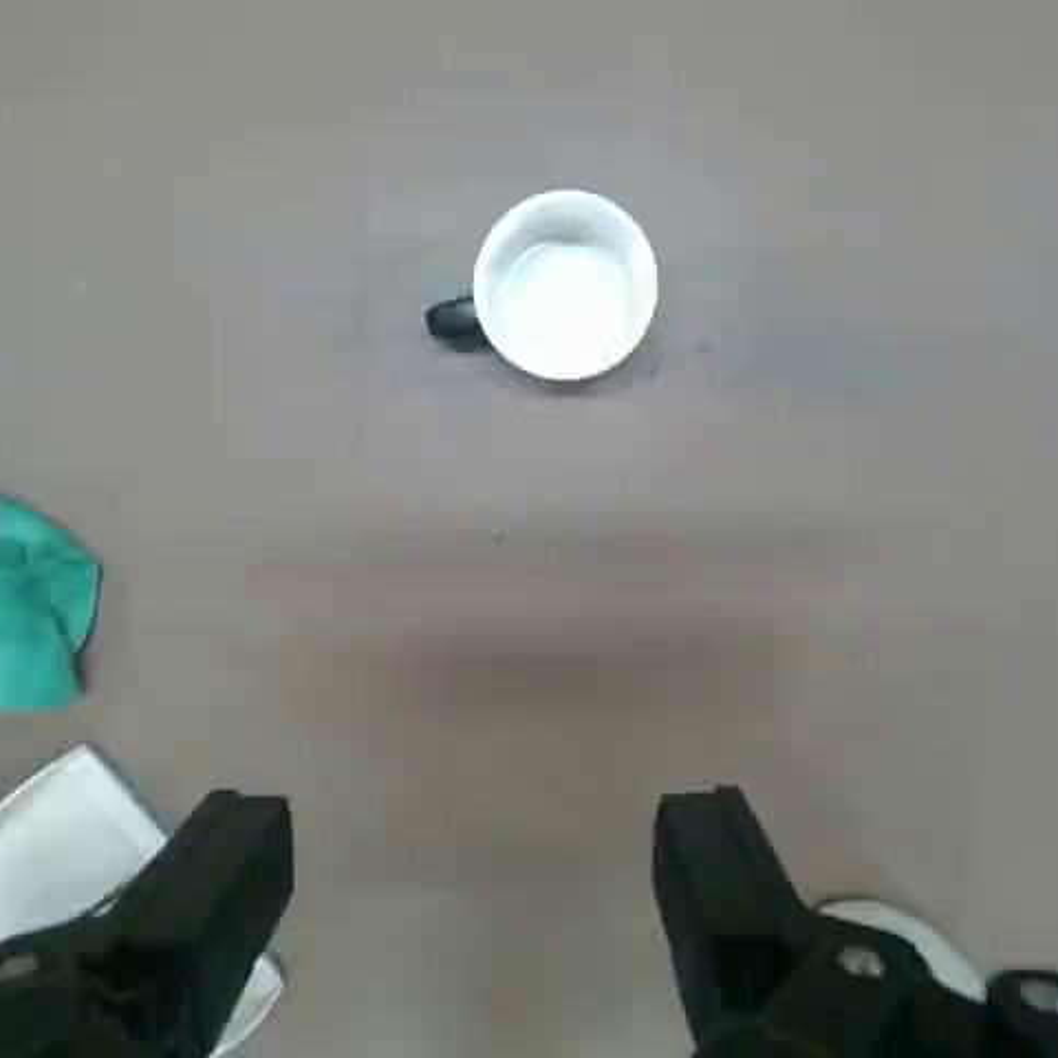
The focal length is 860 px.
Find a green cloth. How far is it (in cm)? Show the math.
Pixel: (29, 578)
Edges: (14, 711), (38, 514)
Apparent span = √((38 − 14)² + (711 − 514)²) = 198 px
True span ≈ 12.6 cm
Distance = focal length × true span ÷ apparent span = 860 × 12.6 ÷ 198 = 54.7 cm
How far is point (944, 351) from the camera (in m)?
0.531
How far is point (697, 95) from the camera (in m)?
0.504
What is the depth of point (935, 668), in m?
0.568
